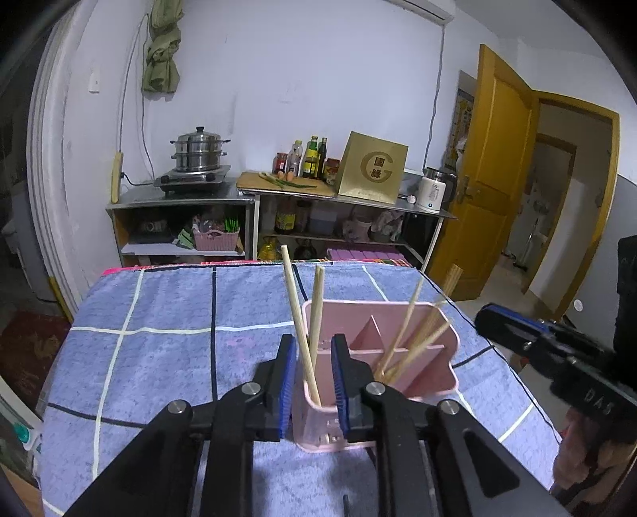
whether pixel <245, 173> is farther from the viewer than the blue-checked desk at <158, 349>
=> yes
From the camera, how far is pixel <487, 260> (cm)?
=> about 166.5 centimetres
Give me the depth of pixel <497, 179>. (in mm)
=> about 1238 millimetres
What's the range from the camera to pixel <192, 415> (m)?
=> about 0.062 metres
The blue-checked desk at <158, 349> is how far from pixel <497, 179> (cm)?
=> about 192.0 centimetres
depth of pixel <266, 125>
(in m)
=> about 1.204 metres
